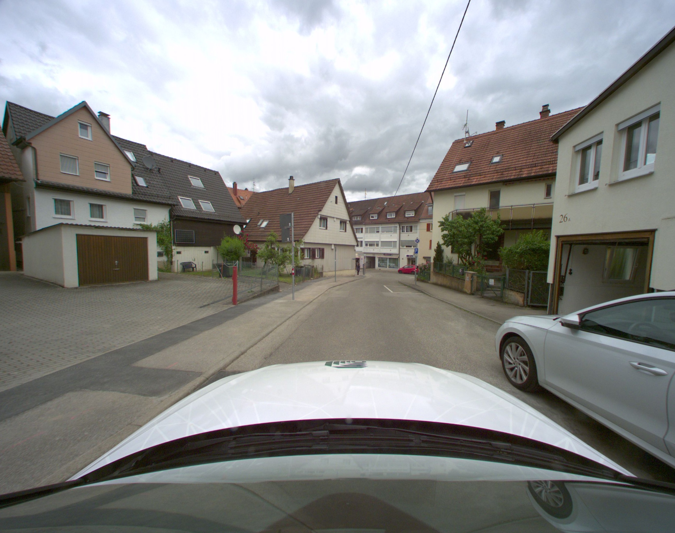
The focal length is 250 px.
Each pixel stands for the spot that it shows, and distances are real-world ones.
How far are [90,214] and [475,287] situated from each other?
23.8 meters

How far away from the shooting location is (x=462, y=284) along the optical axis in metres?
14.7

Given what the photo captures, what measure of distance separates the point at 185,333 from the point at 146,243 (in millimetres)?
9709

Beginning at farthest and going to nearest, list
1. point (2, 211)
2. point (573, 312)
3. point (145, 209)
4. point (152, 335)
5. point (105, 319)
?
point (145, 209) → point (2, 211) → point (105, 319) → point (152, 335) → point (573, 312)

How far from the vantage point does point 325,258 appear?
25.9m

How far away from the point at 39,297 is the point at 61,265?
197 centimetres

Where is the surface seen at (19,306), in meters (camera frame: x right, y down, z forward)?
(-9.39, 1.19, 7.36)

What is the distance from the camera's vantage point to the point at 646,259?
550 cm

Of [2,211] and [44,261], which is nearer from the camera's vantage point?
[44,261]

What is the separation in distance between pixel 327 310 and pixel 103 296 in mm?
8084

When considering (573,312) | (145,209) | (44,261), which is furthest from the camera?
(145,209)

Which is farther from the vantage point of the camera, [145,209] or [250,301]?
[145,209]

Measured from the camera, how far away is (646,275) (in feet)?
18.0

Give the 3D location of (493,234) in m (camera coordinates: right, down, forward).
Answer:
(9.02, -1.83, 15.11)

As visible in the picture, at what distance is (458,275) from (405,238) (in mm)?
31269

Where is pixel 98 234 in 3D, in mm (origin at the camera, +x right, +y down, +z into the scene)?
(-10330, -1265, 10691)

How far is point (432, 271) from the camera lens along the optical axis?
20618mm

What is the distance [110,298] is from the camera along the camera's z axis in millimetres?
8762

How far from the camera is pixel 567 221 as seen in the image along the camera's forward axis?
7773 millimetres

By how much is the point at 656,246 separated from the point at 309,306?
906cm

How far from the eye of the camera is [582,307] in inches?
101

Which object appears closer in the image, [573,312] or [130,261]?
[573,312]

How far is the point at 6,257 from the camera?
1322cm
